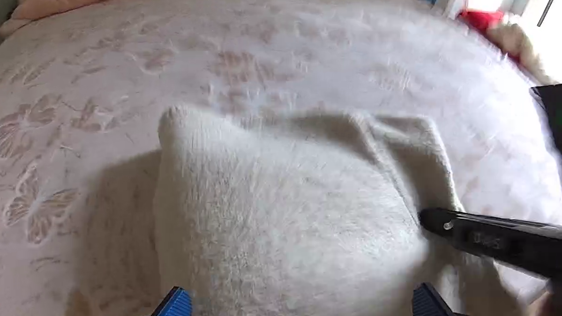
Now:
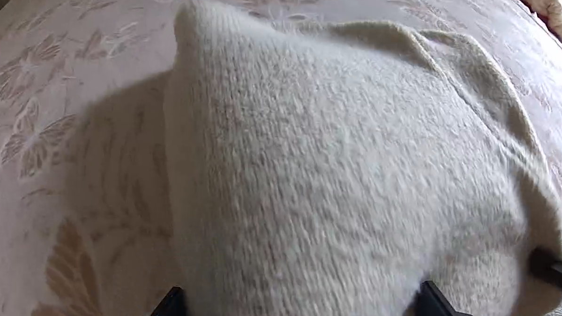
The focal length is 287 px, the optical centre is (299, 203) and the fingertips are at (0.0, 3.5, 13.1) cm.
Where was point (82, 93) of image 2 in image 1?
[80, 167]
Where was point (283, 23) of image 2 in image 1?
[251, 117]
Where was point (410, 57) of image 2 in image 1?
[357, 149]
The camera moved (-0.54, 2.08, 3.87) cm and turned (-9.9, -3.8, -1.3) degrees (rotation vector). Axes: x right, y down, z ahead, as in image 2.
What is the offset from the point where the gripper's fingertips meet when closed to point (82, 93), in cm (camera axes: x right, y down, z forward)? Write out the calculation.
Match in image 1: (80, 167)
Lens distortion: too large to triangulate
Estimated depth ≈ 20.0 cm
Right of the camera ≈ -20.8 cm
Down from the camera ≈ -10.5 cm
From the fingertips = (right, down, depth) − fingertips = (-20.8, -10.5, 20.0) − (0.0, 3.5, 13.1) = (-20.8, -14.0, 6.9) cm
Between the fingers? no
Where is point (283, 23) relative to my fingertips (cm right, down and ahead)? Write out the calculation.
Match in image 1: (251, 117)
Lens distortion: too large to triangulate
Estimated depth ≈ 26.0 cm
Right of the camera ≈ -1.7 cm
Down from the camera ≈ -19.1 cm
From the fingertips = (right, down, depth) − fingertips = (-1.7, -19.1, 26.0) − (0.0, 3.5, 13.1) = (-1.7, -22.6, 12.9) cm
Between the fingers? no
